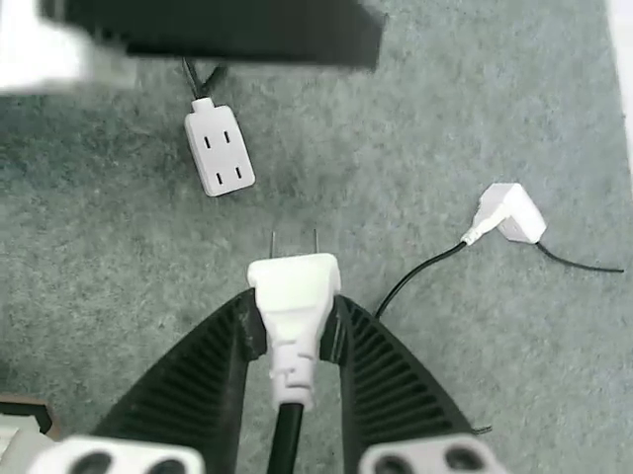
So how far is the point at (600, 377) from the angled white plug located at (511, 211) in inches? Answer in a sentence.
Answer:
The estimated distance from the angled white plug located at (511, 211) to the point at (600, 377) is 8.1 inches.
Which has the larger depth value, the angled white plug located at (511, 211) or the white outlet socket block located at (220, 150)? Answer in a sentence.
Answer:
Between the angled white plug located at (511, 211) and the white outlet socket block located at (220, 150), the one lying at greater depth is the angled white plug.
depth from camera for the tabletop located at (445, 118)
Report lengths in inches. Answer in a sentence.
Answer:
The estimated depth of the tabletop located at (445, 118) from the camera is 13.2 inches.
Give the depth of the point at (20, 247) relative to the camera. Report lengths in inches. Answer in a sentence.
Answer:
The point at (20, 247) has a depth from the camera of 9.8 inches.
Work out how far the grey carpeted bench located at (110, 257) is from the camera's viewpoint. Report lengths in inches. Answer in a sentence.
Answer:
The distance between the camera and the grey carpeted bench located at (110, 257) comes out to 10.4 inches.
What's the z-distance of the point at (600, 377) from the camera in inches? Answer in a sentence.
Answer:
Looking through the camera, the point at (600, 377) is about 16.2 inches away.
From the camera, how far is the point at (424, 162) in inches? Answer in a sentence.
Answer:
From the viewpoint of this photo, the point at (424, 162) is 13.1 inches away.
How far is the point at (108, 267) from me, looking through this camera in inches? Answer in a sentence.
Answer:
From the lens, the point at (108, 267) is about 10.4 inches away.
